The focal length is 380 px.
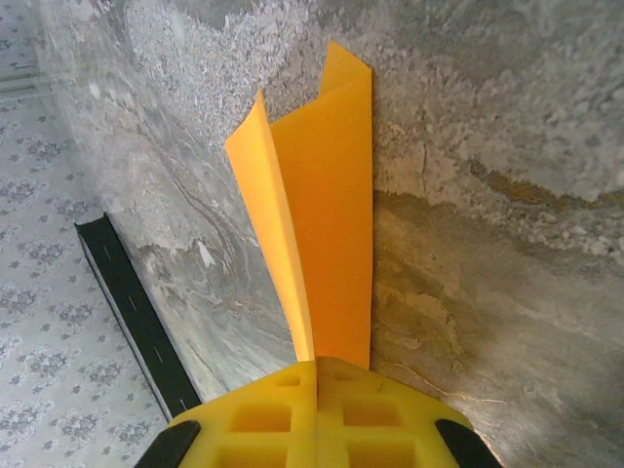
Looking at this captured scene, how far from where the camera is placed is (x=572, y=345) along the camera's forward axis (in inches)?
2.72

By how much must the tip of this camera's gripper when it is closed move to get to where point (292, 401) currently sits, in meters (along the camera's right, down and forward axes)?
(-0.005, -0.004, -0.022)

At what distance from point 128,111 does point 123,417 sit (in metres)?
0.601

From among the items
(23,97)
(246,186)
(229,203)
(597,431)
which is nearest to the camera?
(597,431)

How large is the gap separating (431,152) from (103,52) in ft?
0.798

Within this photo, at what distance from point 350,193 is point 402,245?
0.018m

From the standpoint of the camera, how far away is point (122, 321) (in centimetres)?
55.1

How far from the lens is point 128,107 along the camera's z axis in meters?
0.242

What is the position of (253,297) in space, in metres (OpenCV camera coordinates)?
(-0.030, 0.032, 0.194)

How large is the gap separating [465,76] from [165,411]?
24.49 inches

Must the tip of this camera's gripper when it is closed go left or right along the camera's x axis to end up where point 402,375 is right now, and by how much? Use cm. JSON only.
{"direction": "right", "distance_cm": 2.6}

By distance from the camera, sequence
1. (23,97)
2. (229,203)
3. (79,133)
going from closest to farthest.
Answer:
1. (229,203)
2. (79,133)
3. (23,97)

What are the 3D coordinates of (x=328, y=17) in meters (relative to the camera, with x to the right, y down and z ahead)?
(0.003, -0.048, 0.084)

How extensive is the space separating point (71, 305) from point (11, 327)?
0.086 metres

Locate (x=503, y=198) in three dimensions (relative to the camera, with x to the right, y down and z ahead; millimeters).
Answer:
(34, -7, 69)

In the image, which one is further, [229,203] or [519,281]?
[229,203]

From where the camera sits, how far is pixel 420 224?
0.087 meters

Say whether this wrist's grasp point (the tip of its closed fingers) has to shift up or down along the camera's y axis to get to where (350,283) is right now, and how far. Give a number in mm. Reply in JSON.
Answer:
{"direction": "up", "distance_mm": 22}

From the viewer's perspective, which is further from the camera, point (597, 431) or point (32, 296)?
point (32, 296)

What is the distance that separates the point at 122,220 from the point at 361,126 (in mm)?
431

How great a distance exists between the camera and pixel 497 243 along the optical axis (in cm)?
7.3

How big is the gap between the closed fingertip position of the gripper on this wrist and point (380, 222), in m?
0.042

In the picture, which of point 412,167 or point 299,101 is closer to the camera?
point 412,167

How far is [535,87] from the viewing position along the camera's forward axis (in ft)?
0.189

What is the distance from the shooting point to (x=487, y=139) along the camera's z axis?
6.7cm

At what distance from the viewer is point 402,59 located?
7.4 cm

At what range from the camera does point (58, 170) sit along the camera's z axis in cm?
67.1
